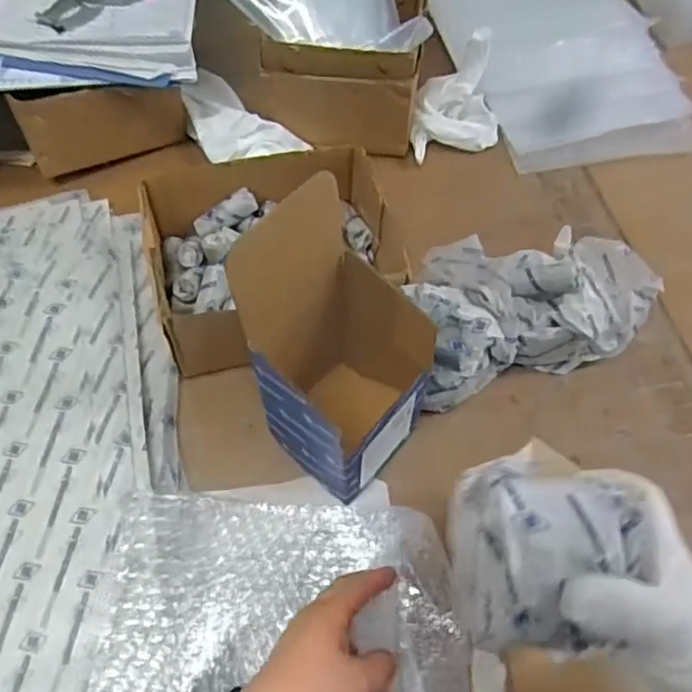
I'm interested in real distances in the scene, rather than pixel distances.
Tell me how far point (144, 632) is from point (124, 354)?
218 mm

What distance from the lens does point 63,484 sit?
477mm

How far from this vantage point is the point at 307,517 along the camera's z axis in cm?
49.2

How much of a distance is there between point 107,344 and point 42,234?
0.14m

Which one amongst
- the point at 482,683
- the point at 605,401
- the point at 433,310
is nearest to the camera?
the point at 482,683

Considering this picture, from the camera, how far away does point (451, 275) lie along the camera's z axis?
0.52 m

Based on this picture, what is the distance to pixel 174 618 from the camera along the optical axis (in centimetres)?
43.7

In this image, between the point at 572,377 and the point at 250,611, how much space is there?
0.33m

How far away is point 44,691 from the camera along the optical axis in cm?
41.4

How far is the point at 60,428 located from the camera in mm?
499

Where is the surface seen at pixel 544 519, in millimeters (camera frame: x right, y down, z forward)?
(96, 84, 311)

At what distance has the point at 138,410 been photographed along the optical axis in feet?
1.68

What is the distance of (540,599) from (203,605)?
24.6 cm

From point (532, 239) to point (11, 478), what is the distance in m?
0.52

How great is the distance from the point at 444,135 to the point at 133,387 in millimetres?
402

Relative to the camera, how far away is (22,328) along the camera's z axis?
1.778ft

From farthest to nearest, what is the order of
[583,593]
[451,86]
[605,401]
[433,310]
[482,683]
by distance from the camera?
1. [451,86]
2. [605,401]
3. [433,310]
4. [482,683]
5. [583,593]

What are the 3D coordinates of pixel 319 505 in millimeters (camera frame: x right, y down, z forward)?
(-20, 124, 500)

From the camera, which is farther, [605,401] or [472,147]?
[472,147]

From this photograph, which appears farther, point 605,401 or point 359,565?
point 605,401

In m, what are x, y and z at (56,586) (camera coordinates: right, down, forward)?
(-0.200, 0.166, 0.444)

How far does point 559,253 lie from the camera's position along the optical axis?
21.91 inches
